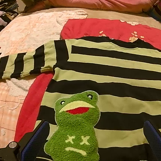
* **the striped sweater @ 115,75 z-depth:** 0.32 meters
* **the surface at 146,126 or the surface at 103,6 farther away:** the surface at 103,6
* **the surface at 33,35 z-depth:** 0.54 meters
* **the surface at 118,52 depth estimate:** 0.39 meters
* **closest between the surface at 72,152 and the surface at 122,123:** the surface at 72,152
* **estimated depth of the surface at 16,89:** 0.33 meters
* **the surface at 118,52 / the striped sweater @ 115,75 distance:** 0.11 meters
